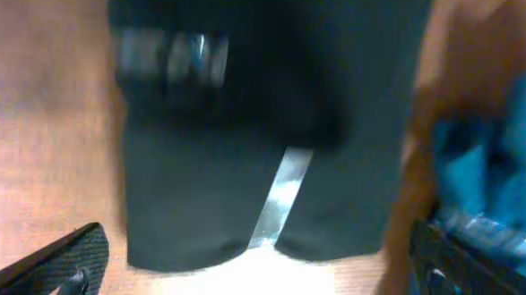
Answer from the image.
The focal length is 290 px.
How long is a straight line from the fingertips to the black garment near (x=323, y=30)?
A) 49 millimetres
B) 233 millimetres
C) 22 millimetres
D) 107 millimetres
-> D
